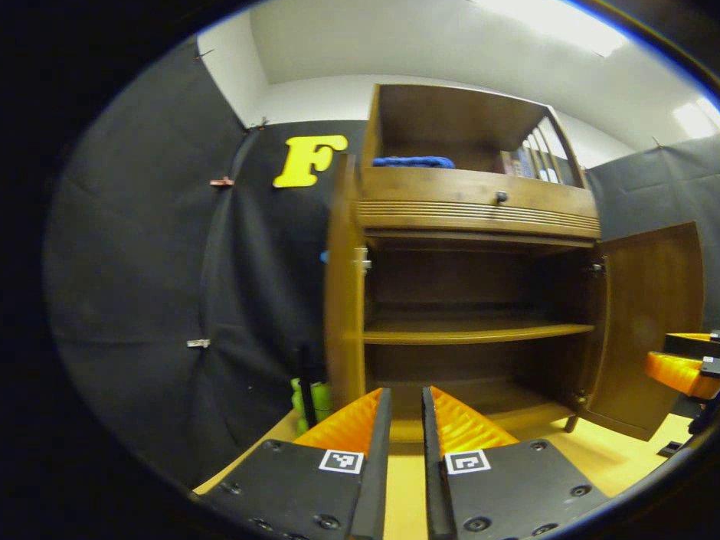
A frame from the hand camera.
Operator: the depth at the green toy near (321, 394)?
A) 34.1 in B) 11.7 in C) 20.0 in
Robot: C
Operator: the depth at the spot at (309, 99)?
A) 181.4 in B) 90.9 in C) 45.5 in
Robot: C
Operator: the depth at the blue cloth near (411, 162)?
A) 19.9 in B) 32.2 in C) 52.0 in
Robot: A
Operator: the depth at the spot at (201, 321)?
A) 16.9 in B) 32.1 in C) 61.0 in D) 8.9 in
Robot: B
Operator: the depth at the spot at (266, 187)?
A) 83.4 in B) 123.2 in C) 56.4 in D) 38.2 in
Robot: D
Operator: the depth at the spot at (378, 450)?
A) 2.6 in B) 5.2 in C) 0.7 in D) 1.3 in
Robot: A
